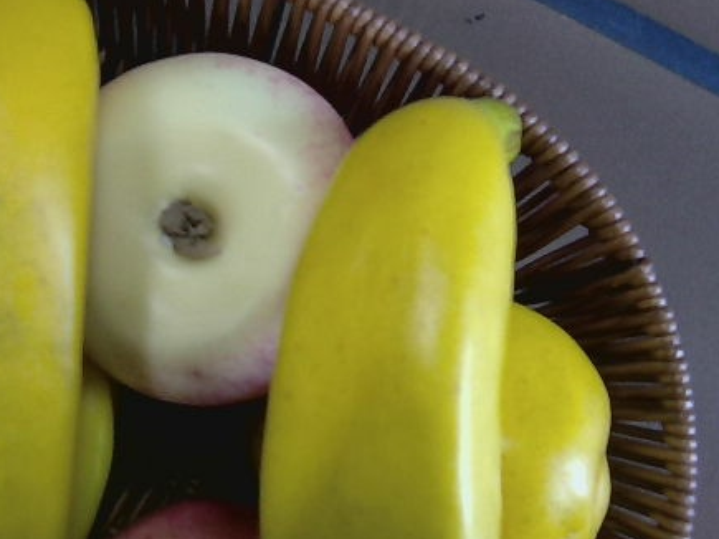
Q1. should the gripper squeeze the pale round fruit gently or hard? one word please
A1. gently

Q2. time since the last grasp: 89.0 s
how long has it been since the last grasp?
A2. 89.0 s

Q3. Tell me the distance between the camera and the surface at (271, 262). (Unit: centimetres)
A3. 15.0 cm

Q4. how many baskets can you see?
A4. there is one basket.

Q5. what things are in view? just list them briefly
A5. a wicker basket, a pale apple, yellow fruits, part of something red

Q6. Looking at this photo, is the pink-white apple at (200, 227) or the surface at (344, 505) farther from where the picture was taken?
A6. The pink-white apple at (200, 227)

